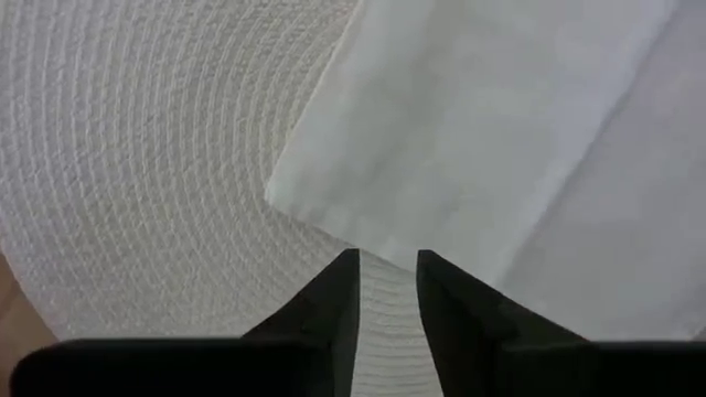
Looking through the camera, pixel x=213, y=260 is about 0.166 m away.
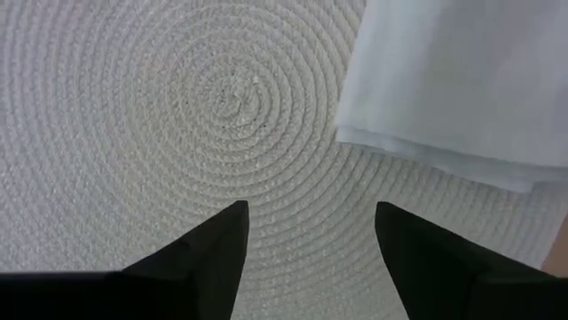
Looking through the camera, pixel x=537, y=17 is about 0.143 m away.
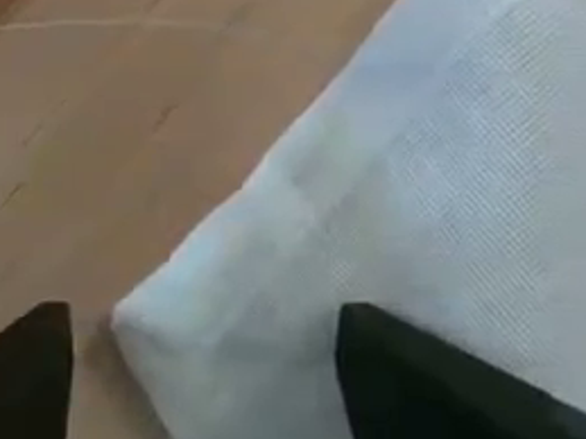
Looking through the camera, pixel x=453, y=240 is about 0.118 m away.
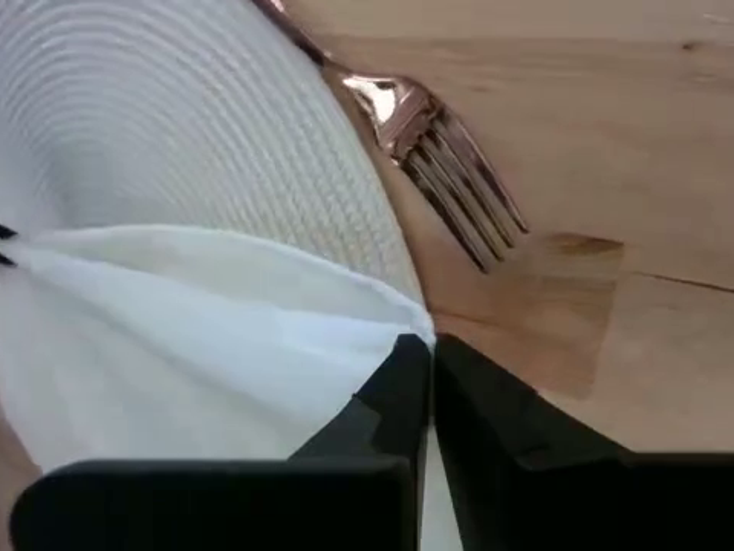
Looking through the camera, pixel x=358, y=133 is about 0.155 m away.
